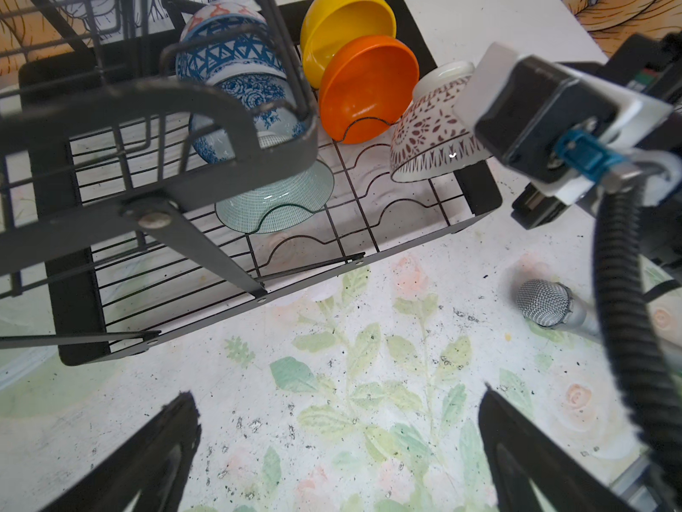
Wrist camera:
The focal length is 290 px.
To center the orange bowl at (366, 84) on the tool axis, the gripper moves 3 centimeters right and 10 centimeters up.
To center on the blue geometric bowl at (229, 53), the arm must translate left.
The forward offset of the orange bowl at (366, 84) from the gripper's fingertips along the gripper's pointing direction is 30 centimeters.
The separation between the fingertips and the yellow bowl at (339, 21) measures 34 centimeters.
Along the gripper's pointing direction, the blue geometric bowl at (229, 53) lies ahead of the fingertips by 23 centimeters.
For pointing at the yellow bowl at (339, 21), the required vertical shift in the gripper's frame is up.
